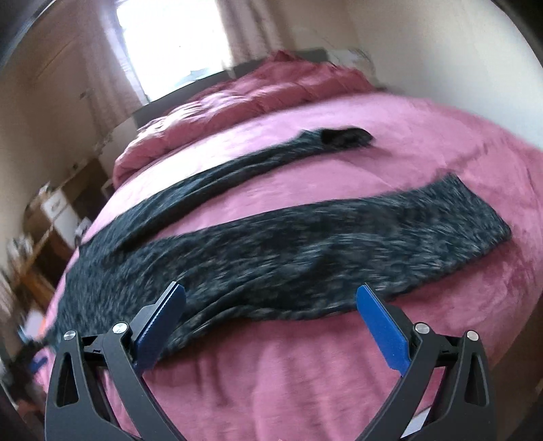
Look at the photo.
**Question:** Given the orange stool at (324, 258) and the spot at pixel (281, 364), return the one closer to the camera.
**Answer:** I can't spot any orange stool.

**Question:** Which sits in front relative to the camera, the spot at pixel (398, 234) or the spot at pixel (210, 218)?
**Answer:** The spot at pixel (398, 234) is nearer the lens.

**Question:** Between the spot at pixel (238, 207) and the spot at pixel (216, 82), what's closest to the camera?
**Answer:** The spot at pixel (238, 207).

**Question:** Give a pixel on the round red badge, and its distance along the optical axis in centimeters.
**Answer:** I'd need a view that shows the round red badge, and this one doesn't.

